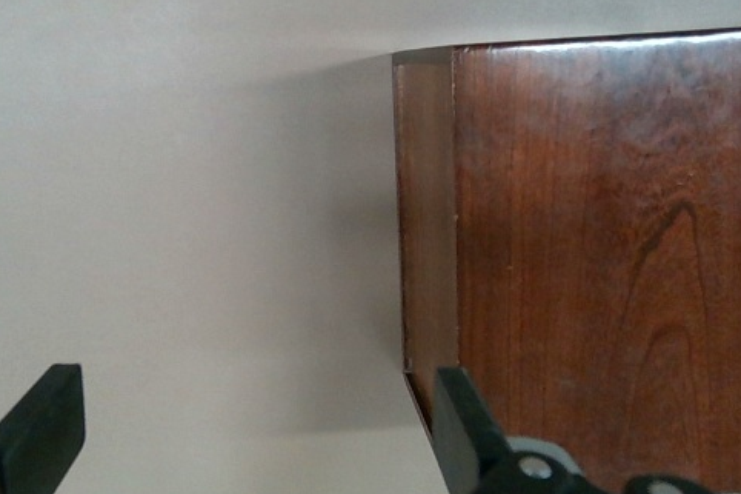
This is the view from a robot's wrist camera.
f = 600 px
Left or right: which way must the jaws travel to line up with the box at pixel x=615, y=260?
right

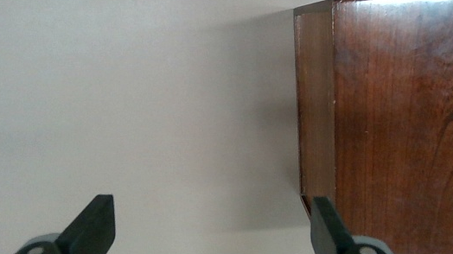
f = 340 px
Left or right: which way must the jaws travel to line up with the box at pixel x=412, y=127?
right

